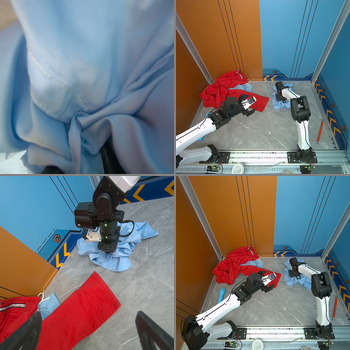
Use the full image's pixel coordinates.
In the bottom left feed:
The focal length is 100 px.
### What's the z-distance of the red trouser leg at pixel column 81, row 311 from the camera? I need it in centimetres. Answer in a sentence.
The red trouser leg at pixel column 81, row 311 lies at roughly 36.6 centimetres from the camera.

### The red trouser leg at pixel column 81, row 311 on the left side of the tool?
yep

